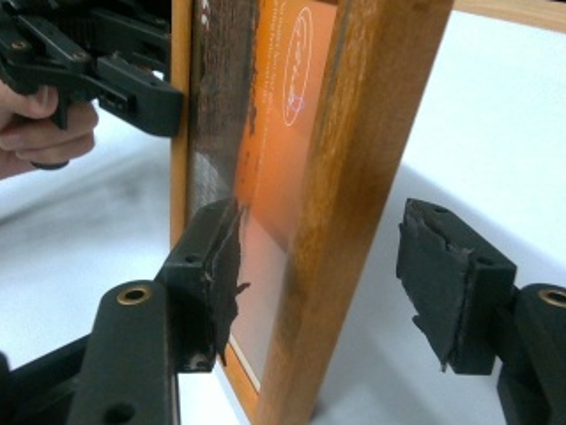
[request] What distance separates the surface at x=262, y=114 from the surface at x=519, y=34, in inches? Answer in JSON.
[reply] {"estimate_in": 13.6}
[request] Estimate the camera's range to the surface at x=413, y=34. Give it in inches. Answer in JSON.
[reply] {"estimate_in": 2.4}
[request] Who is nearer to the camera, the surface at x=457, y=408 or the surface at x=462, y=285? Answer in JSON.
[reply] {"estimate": "surface at x=462, y=285"}
